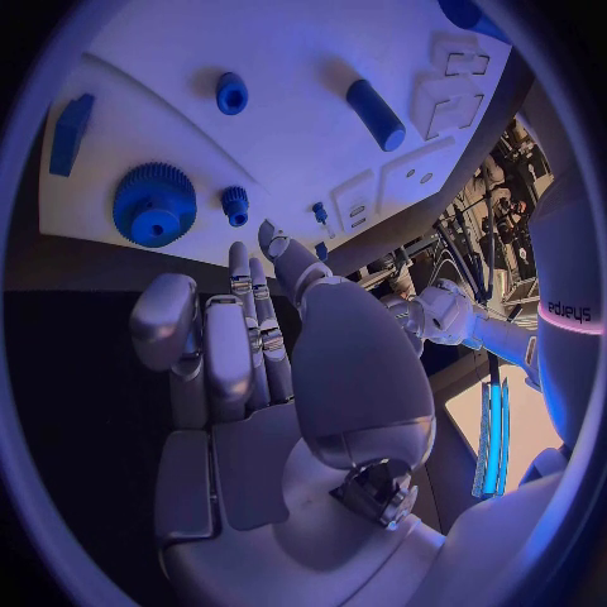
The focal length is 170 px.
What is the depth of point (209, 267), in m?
0.22
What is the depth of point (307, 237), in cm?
26.1
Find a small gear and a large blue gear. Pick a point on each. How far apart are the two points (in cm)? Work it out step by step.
Small gear: at (237, 201), depth ≈ 12.1 cm
Large blue gear: at (154, 204), depth ≈ 7.9 cm
Offset across the image ≈ 4.5 cm
Depth offset = 12.1 - 7.9 = 4.2 cm
Total distance = √(offset across the image² + depth offset²) = √(4.5² + 4.2²) = 6.2 cm
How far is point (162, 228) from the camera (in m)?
0.10
